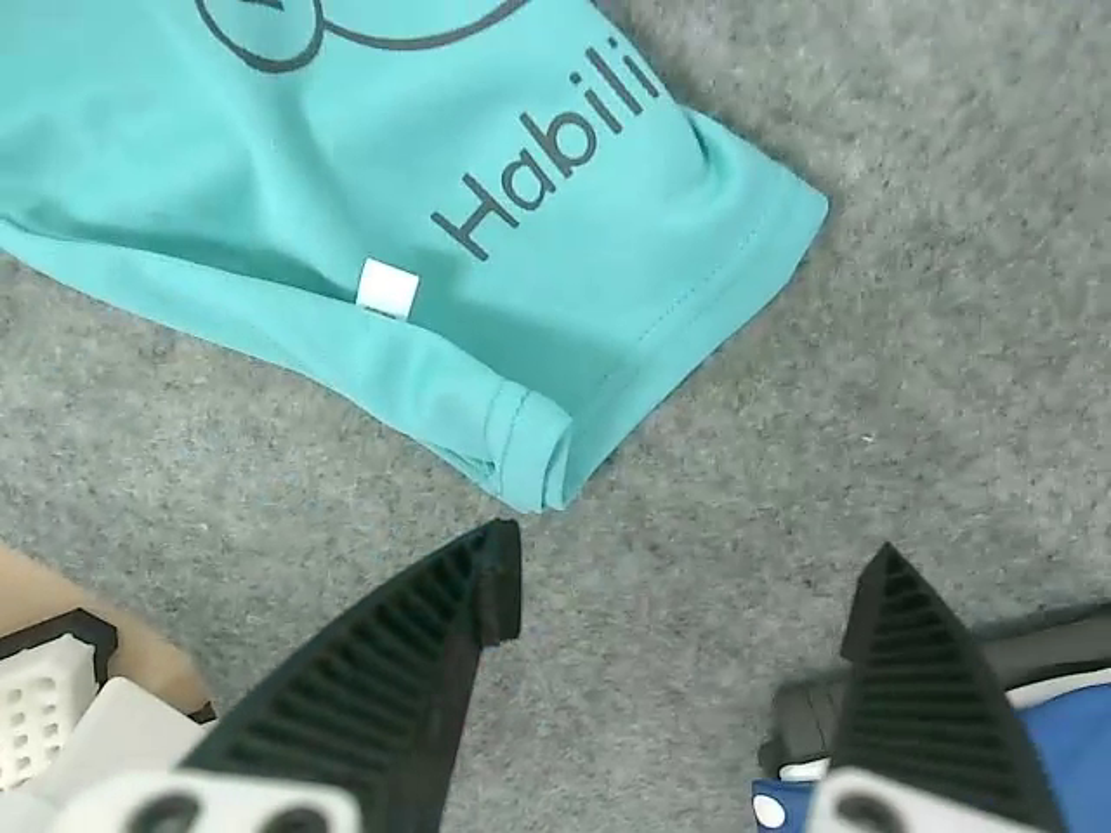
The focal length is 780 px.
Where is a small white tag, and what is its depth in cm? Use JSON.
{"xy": [386, 287], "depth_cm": 19.9}
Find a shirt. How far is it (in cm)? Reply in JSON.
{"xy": [262, 193], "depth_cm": 19.7}
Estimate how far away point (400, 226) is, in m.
0.204
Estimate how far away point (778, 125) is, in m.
0.209
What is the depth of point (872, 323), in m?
0.230
